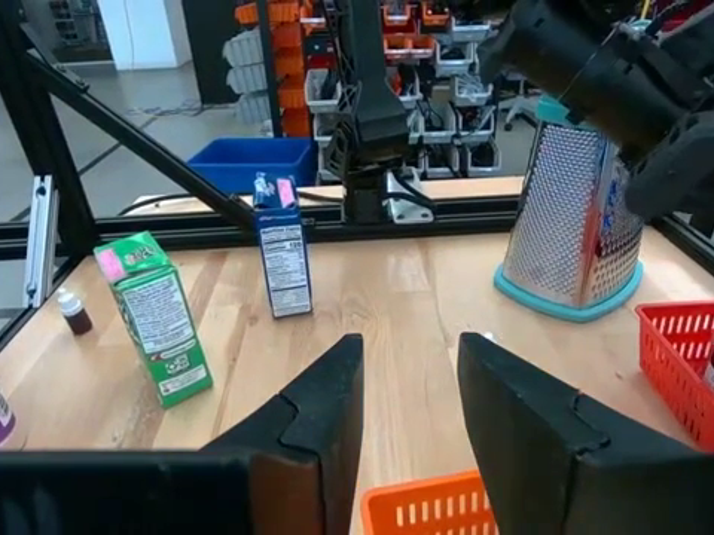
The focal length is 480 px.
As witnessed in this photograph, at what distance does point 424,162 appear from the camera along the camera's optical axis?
2191 millimetres

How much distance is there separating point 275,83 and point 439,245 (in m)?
2.180

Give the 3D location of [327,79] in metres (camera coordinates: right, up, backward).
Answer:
(-0.129, 0.835, -2.137)

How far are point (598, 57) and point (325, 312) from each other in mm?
315

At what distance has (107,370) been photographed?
0.424 meters

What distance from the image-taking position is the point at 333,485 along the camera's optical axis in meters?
0.067

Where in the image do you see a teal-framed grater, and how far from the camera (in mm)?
(576, 223), 422 mm

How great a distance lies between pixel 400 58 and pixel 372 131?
1.650 m

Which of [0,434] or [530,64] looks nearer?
[530,64]

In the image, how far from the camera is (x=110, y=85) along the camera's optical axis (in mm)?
4874

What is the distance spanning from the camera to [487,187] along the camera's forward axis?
2.362ft

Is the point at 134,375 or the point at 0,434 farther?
the point at 134,375

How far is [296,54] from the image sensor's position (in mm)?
2451

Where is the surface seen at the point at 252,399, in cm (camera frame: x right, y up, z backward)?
(-8.4, -10.6, -38.8)

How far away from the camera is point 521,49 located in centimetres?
30.2

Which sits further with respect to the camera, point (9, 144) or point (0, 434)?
point (9, 144)

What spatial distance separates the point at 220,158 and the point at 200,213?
1936 mm

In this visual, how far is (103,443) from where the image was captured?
1.169 ft
